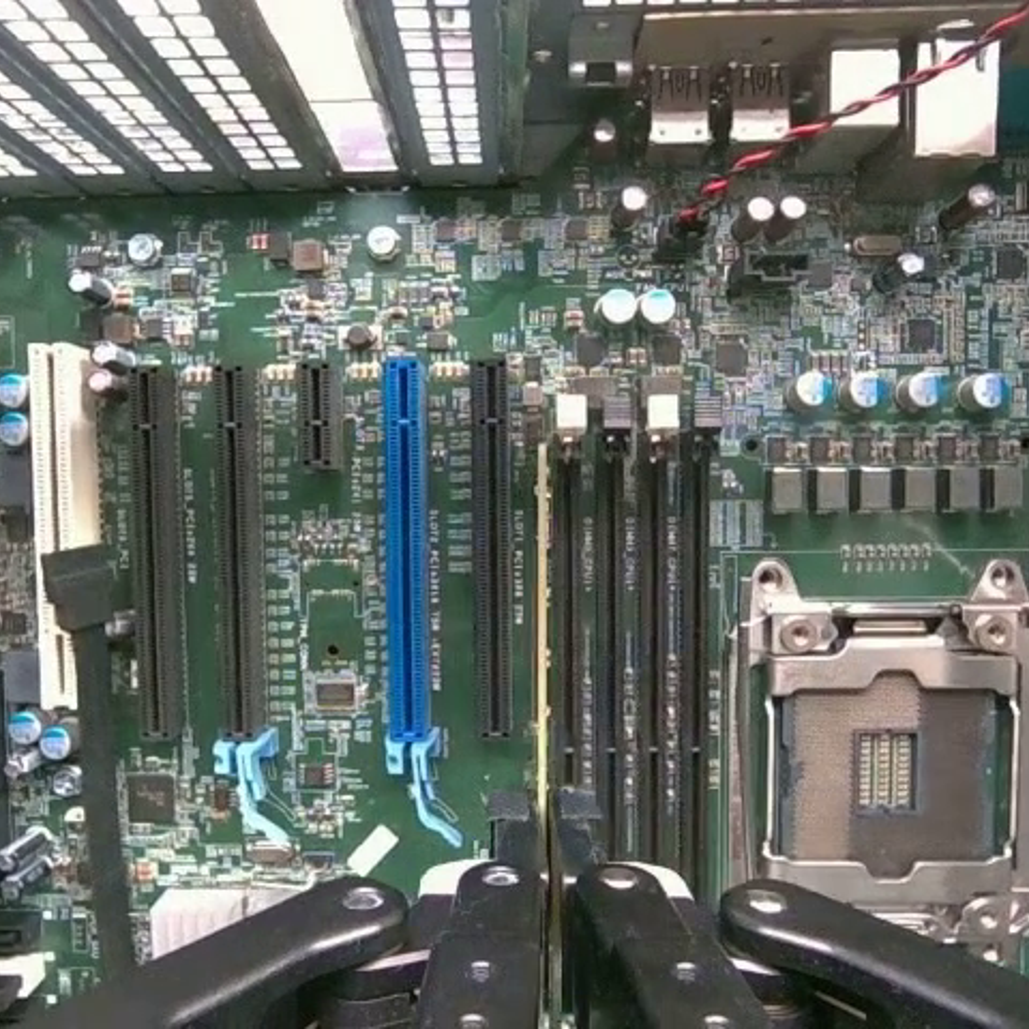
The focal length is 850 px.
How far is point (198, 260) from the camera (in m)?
0.204
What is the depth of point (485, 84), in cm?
15.2
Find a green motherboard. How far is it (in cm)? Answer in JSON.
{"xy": [339, 324], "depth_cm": 20.3}
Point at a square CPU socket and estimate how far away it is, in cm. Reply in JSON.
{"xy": [886, 749], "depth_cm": 20.1}
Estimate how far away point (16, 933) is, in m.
0.208
